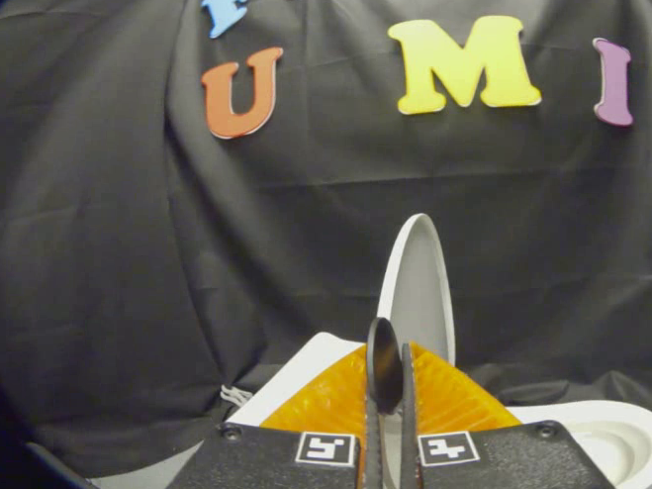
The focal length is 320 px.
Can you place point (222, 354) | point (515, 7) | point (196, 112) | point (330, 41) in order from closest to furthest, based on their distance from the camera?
point (515, 7) → point (330, 41) → point (196, 112) → point (222, 354)

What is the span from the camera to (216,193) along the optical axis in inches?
43.79

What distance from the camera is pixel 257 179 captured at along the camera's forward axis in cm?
106.9

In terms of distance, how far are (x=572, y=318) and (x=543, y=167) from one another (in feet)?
1.933

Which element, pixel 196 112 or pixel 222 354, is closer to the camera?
pixel 196 112

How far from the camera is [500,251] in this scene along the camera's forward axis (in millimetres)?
834

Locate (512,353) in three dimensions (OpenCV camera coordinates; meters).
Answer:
(0.628, 0.465, 0.927)

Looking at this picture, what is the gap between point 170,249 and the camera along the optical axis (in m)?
1.222

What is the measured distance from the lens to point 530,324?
0.868 m

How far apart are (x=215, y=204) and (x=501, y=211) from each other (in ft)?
3.176

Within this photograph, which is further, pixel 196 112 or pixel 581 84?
pixel 196 112

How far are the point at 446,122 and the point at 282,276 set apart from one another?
79.5 centimetres

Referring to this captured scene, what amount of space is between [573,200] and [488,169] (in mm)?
282

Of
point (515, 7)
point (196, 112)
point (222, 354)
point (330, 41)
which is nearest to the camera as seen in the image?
point (515, 7)

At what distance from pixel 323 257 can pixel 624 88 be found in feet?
3.804

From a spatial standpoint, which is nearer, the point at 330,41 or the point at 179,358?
the point at 330,41

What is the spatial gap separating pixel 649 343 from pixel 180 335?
1845mm

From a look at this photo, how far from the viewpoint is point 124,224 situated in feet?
3.460

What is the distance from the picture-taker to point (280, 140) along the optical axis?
99.3 cm

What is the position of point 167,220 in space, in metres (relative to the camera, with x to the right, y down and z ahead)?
(-0.667, -0.099, 1.207)

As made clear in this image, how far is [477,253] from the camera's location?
861mm

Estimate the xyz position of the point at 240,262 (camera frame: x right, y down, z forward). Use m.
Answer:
(-0.335, 0.084, 1.218)

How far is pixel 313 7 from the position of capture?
81.5 cm
